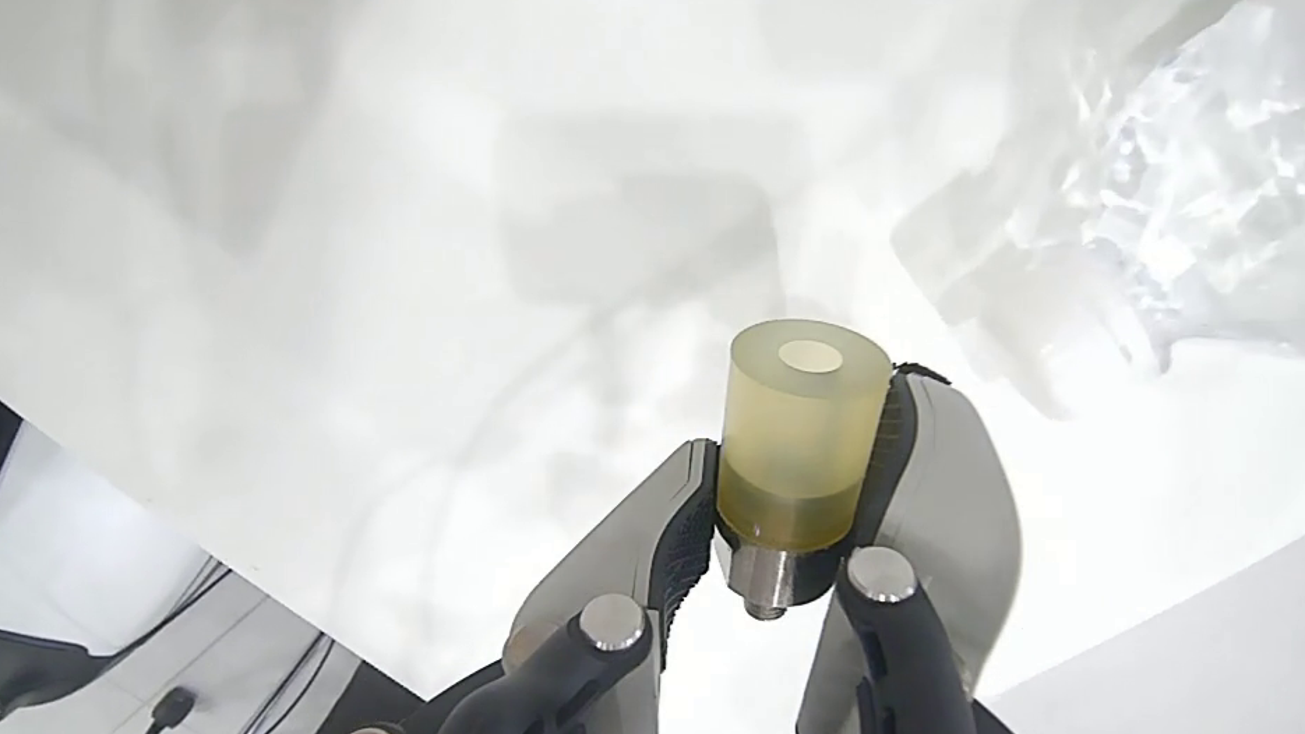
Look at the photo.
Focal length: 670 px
> Trimming one side off the image so that the white cap at (1062, 330) stays in, which side goes, the right or left? Format: JSON
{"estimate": "left"}
> Would light from a torch held at the white cap at (1062, 330) have to travel right or left across the picture to reach the yellowish cylinder at (808, 385)? Format: JSON
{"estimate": "left"}
> Sliding the plastic bottle at (1255, 115) away from the yellowish cylinder at (808, 385)? Push it left or right, as the camera sees it? Format: JSON
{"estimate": "right"}
